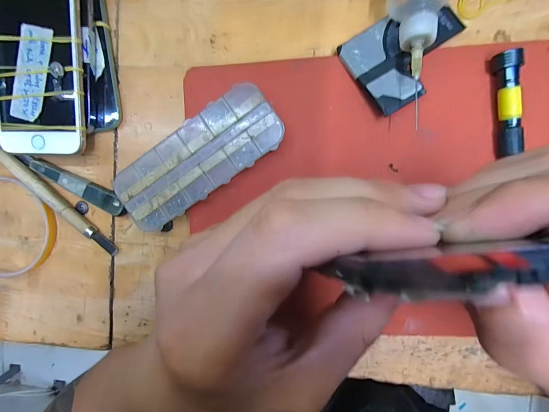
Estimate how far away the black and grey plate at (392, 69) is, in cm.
19.1
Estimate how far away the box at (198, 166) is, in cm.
20.9
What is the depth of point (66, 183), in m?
0.218
